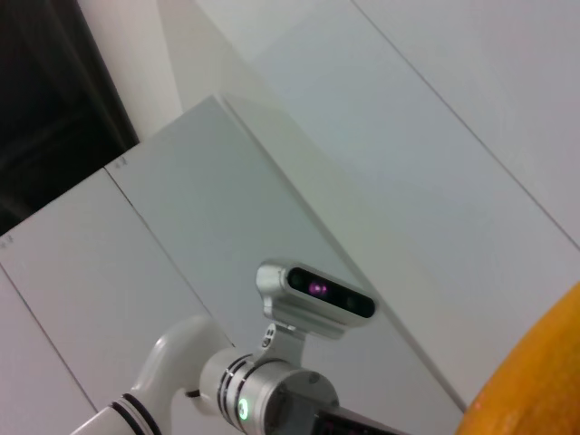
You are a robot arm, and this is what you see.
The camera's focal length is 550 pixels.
Distance of the spot at pixel (311, 345) from the lens?
~134 cm
Distance of the spot at pixel (183, 419) from the lens?
~132 cm
Distance of the spot at pixel (83, 146) from the lens?
~313 cm
Distance of the spot at pixel (62, 283) from the lens?
~137 cm
Distance of the spot at pixel (526, 193) from the lens?
~63 cm
Distance of the spot at pixel (345, 289) from the lens?
~44 cm
